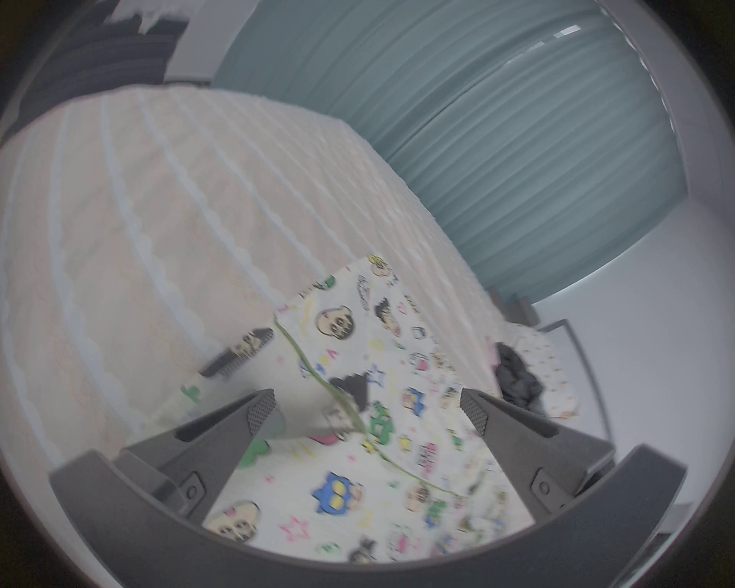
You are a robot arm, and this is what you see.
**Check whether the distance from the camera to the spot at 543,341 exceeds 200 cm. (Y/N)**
N

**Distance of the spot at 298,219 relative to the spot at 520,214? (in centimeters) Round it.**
roughly 146 cm

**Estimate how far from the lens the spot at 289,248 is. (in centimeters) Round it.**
roughly 23 cm

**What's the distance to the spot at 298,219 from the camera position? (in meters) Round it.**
roughly 0.26 m

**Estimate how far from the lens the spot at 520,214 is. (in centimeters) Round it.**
roughly 108 cm

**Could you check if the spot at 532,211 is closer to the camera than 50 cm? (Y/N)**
N

